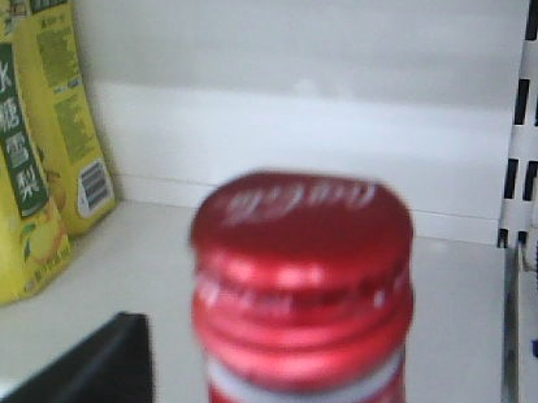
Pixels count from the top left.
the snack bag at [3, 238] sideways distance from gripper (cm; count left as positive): 18.1
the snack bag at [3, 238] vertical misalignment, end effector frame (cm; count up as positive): -7.1
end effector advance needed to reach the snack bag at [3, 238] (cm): 20.7
